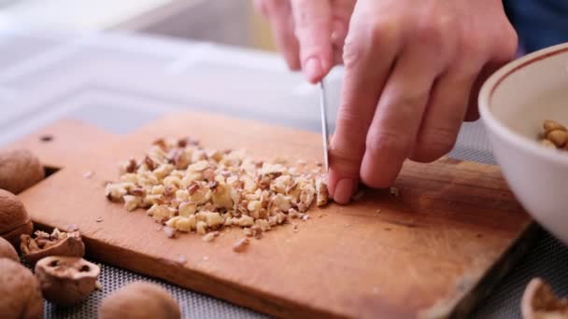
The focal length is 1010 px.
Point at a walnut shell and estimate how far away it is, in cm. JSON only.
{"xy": [66, 279], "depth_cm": 47.0}
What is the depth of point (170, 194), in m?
0.551
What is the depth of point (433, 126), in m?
0.507
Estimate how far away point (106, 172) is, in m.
0.605
